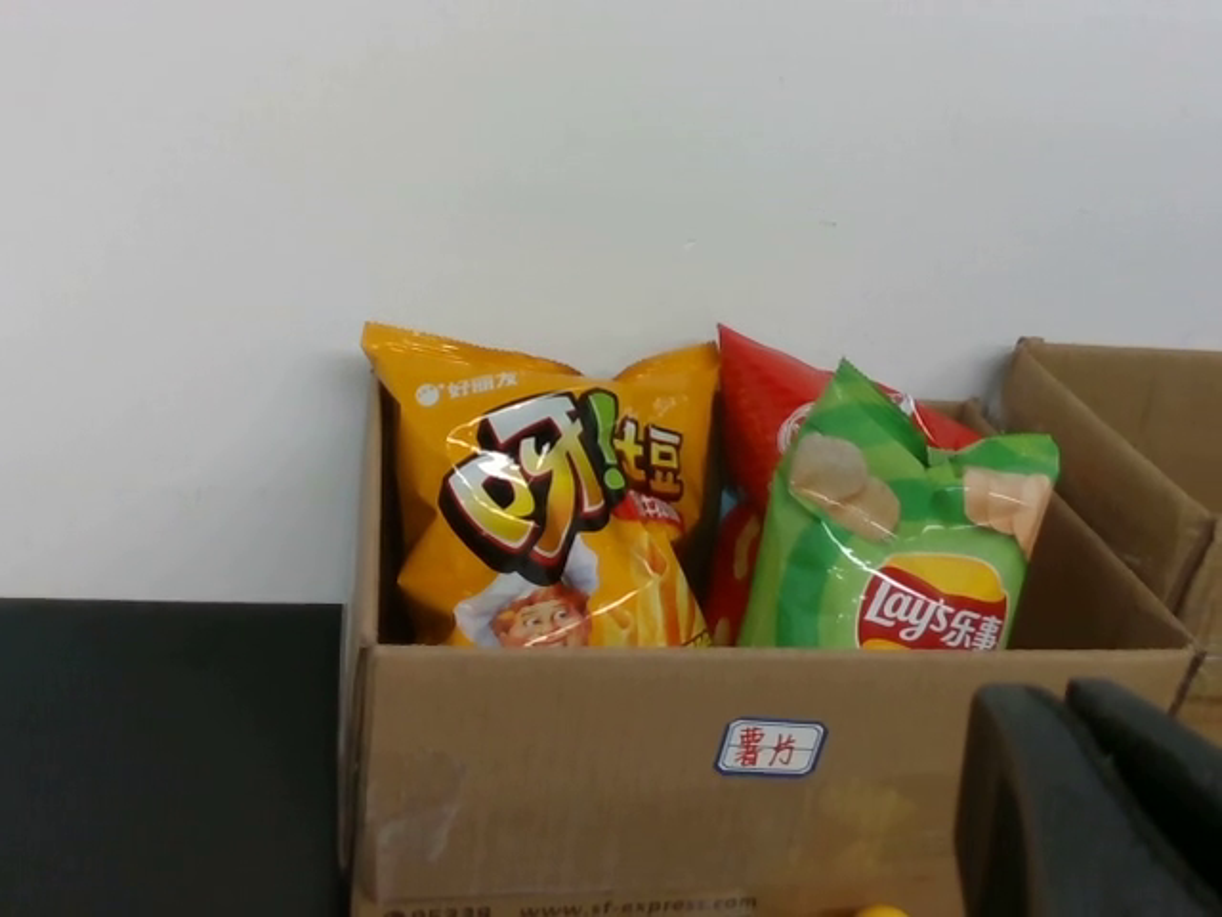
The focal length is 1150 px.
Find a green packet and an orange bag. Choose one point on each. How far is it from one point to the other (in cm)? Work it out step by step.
Green packet: at (898, 543), depth ≈ 46.4 cm
Orange bag: at (554, 482), depth ≈ 50.7 cm
Difference across the image ≈ 14.2 cm
Depth difference = 50.7 − 46.4 = 4.3 cm
Total distance = √(difference across the image² + depth difference²) = √(14.2² + 4.3²) = 14.8 cm
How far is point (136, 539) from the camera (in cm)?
61.3
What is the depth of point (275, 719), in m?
0.57
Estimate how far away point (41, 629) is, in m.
0.60
